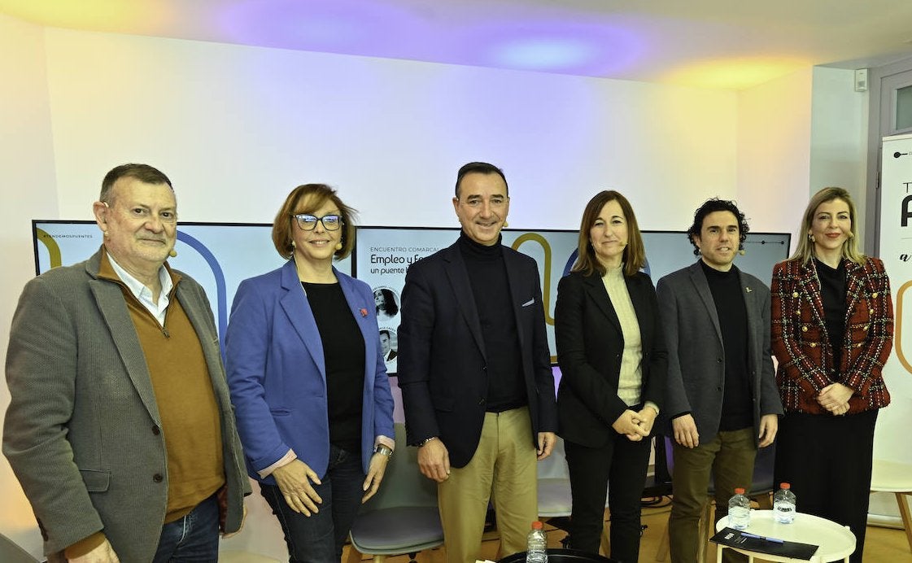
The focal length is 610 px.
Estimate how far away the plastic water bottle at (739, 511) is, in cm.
230.3
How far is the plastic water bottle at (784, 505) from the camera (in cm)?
235.5
